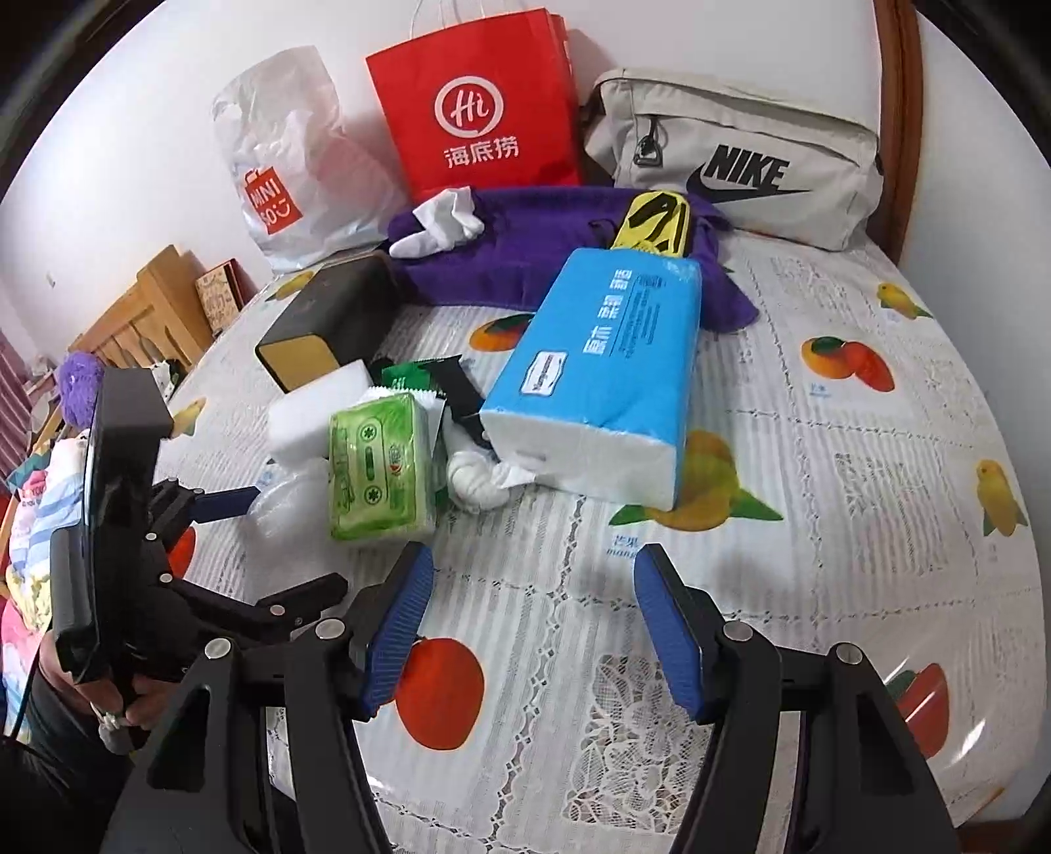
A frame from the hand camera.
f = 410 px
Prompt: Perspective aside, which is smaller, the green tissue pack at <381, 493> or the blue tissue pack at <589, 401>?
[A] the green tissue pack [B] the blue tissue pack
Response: A

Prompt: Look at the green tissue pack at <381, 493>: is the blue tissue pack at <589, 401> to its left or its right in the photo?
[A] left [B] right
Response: B

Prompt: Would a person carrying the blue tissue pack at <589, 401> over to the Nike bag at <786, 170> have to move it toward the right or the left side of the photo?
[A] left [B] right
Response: B

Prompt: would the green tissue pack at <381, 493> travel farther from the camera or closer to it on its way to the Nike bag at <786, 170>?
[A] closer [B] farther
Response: B

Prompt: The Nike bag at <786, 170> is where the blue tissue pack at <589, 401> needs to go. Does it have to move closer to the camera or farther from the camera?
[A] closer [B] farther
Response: B

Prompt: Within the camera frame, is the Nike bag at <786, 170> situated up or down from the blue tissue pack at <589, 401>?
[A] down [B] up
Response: B

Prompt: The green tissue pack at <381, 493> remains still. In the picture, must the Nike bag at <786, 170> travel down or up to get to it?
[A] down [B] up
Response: A

